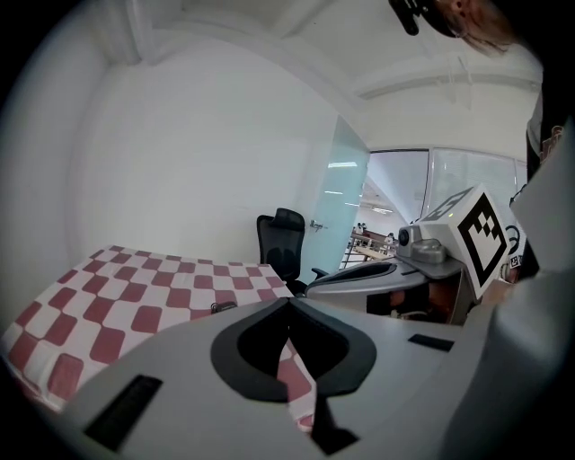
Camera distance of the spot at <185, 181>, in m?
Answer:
Roughly 0.839 meters from the viewpoint.
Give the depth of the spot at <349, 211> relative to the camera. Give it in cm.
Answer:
About 178.5 centimeters.
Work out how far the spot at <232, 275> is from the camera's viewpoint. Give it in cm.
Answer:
51.1 centimeters or so.
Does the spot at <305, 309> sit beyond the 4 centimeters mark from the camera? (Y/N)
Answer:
Y.
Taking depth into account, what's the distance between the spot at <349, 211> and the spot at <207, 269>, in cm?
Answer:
About 180.7 centimeters.
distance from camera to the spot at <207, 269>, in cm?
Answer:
Depth: 49.0 centimeters.
